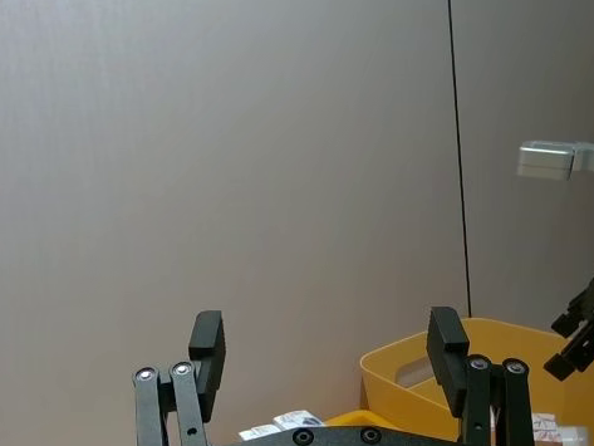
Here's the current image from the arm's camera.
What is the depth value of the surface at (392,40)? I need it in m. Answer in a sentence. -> Looking through the camera, the surface at (392,40) is about 0.534 m away.
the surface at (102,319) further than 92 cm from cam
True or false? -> False.
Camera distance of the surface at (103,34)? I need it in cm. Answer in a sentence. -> From where the picture was taken, the surface at (103,34) is about 39.0 cm away.
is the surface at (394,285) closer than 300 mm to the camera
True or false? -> False.
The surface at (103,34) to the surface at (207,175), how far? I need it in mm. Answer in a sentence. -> The vector from the surface at (103,34) to the surface at (207,175) has a length of 136 mm.
